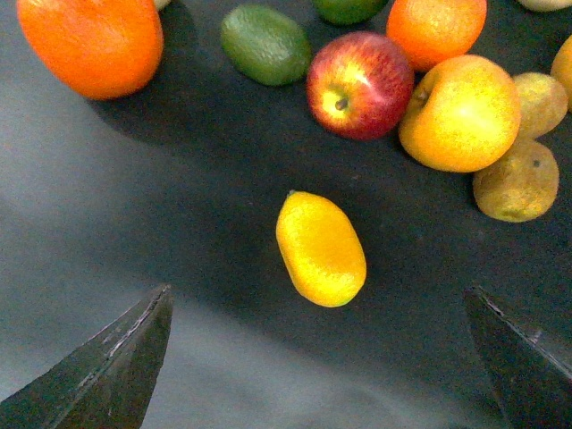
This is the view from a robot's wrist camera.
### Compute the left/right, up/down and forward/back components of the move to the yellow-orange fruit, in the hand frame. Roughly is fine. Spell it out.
Right: ten centimetres / up: two centimetres / forward: sixteen centimetres

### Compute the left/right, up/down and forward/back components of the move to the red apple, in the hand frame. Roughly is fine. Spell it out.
Right: four centimetres / up: three centimetres / forward: eighteen centimetres

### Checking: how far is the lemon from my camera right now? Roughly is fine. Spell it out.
Twenty-one centimetres

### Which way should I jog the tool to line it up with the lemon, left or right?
Right

